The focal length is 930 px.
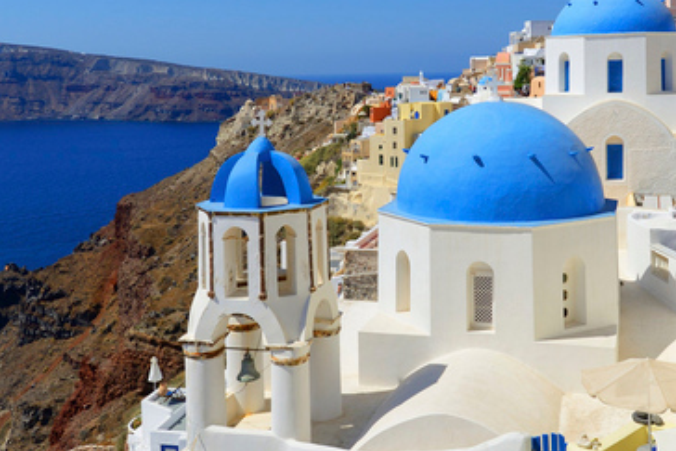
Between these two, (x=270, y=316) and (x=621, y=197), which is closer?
(x=270, y=316)

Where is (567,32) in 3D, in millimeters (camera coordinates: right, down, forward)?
(6526, -5488, 26014)

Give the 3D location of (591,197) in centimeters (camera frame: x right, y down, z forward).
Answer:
(413, -45, 1486)

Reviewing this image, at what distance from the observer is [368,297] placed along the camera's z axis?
21416 millimetres

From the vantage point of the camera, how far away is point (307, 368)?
1318cm

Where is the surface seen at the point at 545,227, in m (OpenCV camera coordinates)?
(3.19, 0.03, 14.08)

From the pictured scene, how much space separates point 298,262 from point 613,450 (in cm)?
517

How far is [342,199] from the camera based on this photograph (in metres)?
53.1

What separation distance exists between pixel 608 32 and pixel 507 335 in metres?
13.9

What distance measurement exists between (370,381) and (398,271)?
1857 mm

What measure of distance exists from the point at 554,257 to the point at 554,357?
154cm

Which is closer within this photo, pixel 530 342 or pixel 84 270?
pixel 530 342

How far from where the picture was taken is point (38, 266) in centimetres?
8157

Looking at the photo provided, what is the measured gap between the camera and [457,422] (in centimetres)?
1234

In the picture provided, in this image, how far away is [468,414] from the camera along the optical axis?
41.2 ft

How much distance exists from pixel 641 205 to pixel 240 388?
42.6 feet

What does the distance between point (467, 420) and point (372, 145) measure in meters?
44.7

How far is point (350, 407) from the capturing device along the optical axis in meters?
14.4

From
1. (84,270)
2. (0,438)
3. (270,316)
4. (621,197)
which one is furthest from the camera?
(84,270)

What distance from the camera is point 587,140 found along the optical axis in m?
24.3

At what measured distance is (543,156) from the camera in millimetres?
14622

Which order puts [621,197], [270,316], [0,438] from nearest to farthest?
[270,316], [621,197], [0,438]

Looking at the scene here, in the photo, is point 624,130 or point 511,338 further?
point 624,130
